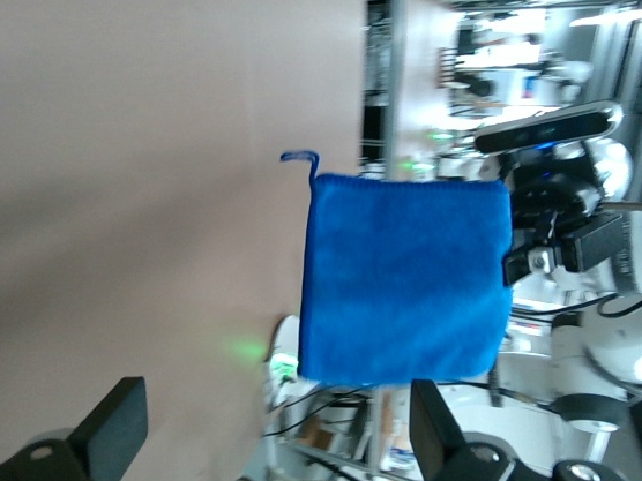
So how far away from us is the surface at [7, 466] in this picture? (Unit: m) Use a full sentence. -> From the viewpoint of this photo, the surface at [7, 466] is 0.100 meters away.
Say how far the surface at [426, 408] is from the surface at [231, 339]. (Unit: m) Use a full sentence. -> The surface at [426, 408] and the surface at [231, 339] sit about 0.778 meters from each other.
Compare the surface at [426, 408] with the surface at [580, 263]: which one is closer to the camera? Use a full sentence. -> Measured from the camera, the closer of the surface at [426, 408] and the surface at [580, 263] is the surface at [426, 408].
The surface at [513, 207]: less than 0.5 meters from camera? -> Yes.
